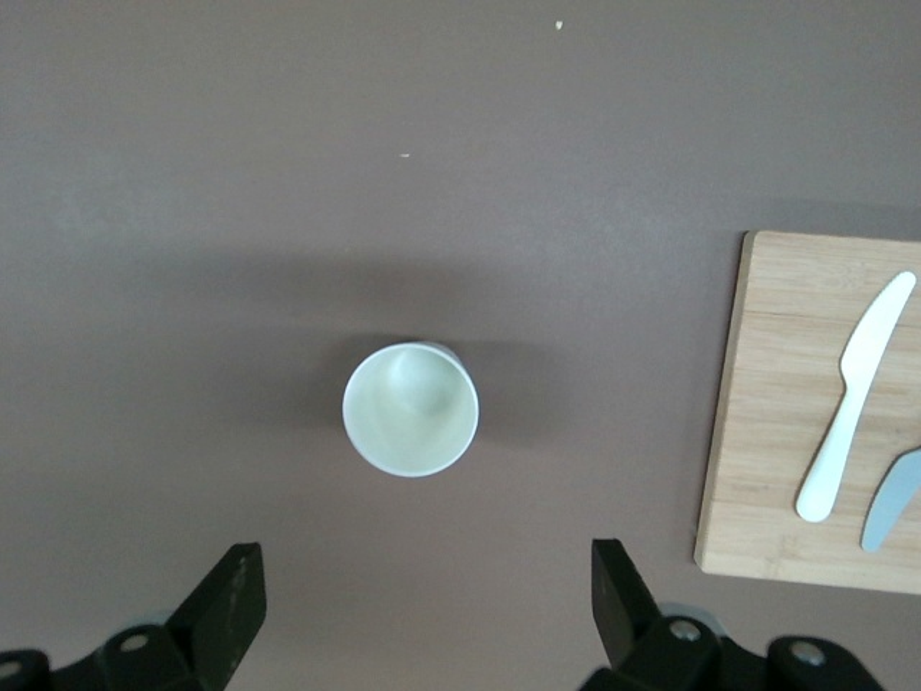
Query: Judged from the camera's view, is the sentence 'the white knife near 852,399 is not on the gripper's left' false or true?
Result: true
Query: Would swinging the camera right bring the board near 761,419 closer to the middle of the image?
Result: yes
Query: Would turning the camera right reduce the error in centring the board near 761,419?
Result: yes
